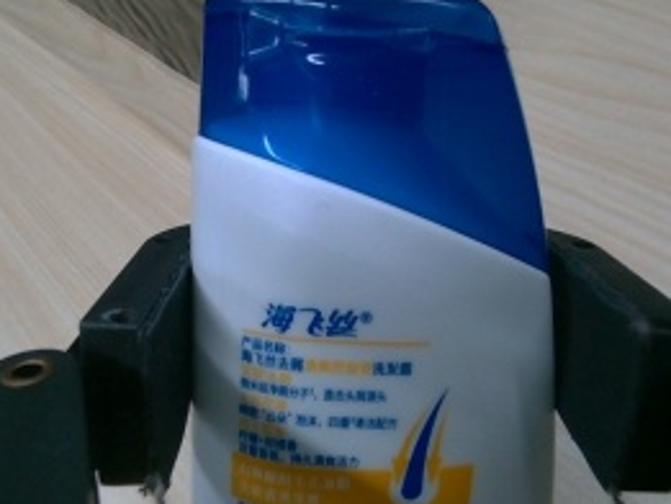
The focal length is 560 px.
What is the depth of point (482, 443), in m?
0.075
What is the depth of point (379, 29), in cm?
7.8
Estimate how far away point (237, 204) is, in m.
0.077
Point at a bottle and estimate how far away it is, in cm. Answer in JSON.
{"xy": [374, 330], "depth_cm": 7.3}
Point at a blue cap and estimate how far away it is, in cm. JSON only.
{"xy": [358, 86], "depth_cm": 7.7}
